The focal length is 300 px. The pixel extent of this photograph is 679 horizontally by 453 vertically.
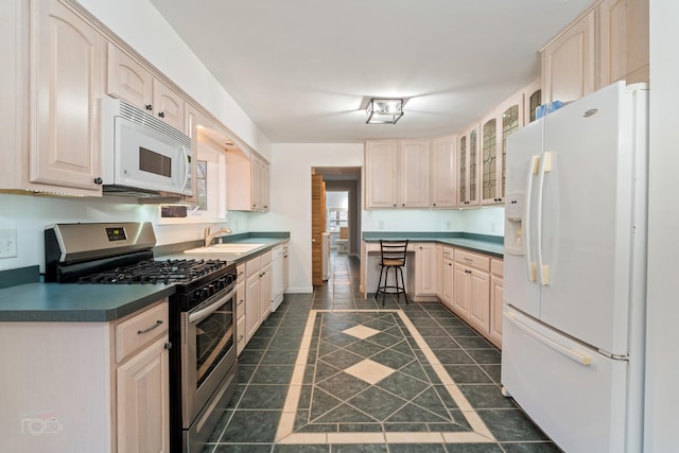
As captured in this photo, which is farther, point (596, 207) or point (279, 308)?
point (279, 308)

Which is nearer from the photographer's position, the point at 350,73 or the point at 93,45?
the point at 93,45

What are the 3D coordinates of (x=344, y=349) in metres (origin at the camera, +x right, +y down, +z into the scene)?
(0.04, 1.12, 2.75)

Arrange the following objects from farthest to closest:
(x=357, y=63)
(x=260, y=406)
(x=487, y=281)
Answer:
(x=487, y=281)
(x=357, y=63)
(x=260, y=406)

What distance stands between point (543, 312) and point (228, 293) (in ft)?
5.97

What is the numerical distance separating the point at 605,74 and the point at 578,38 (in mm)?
349

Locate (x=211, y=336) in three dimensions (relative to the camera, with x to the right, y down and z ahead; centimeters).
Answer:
(-72, 62, 171)

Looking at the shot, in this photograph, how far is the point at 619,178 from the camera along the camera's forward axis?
3.98 ft

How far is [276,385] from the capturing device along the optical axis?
2.16 meters

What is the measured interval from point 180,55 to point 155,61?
0.35 m

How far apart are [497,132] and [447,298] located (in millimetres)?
2065

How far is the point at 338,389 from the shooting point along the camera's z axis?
210cm

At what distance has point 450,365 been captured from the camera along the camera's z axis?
2467 mm

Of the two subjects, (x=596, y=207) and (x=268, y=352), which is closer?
(x=596, y=207)

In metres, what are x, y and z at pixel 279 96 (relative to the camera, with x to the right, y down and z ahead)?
(-0.59, -1.29, 2.99)

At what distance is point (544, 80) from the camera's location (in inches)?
84.5

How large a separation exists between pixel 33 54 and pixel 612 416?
2.59 metres

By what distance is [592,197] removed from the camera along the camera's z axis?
1.31m

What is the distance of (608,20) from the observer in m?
1.65

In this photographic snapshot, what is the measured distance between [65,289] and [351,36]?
2.13 metres

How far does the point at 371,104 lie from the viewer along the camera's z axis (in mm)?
3096

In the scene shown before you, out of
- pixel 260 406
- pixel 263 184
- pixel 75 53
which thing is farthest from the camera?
pixel 263 184

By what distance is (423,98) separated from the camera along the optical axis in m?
3.07
